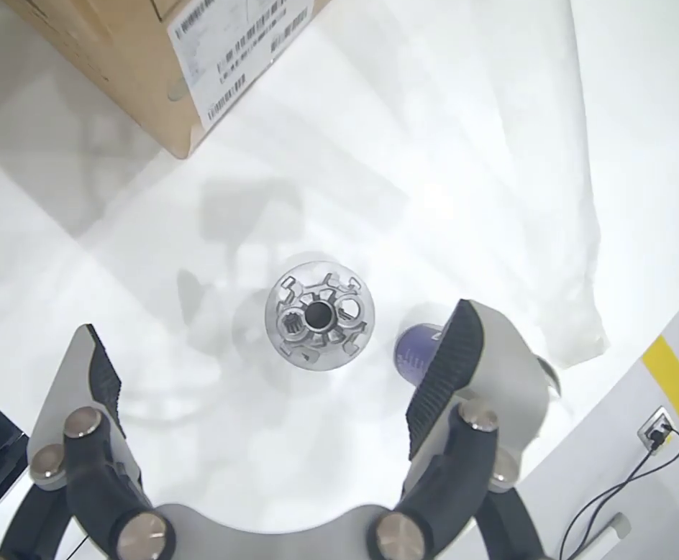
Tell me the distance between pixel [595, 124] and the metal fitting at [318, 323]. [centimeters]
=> Approx. 26.3 cm.
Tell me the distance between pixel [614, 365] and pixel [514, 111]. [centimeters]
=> Approx. 20.6 cm.
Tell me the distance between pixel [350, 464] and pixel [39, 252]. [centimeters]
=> Approx. 26.3 cm.
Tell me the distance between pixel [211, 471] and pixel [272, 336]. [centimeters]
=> Approx. 12.8 cm.
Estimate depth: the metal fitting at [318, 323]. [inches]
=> Approx. 7.3 in.
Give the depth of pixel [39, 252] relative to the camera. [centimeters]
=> Approx. 20.6 cm.
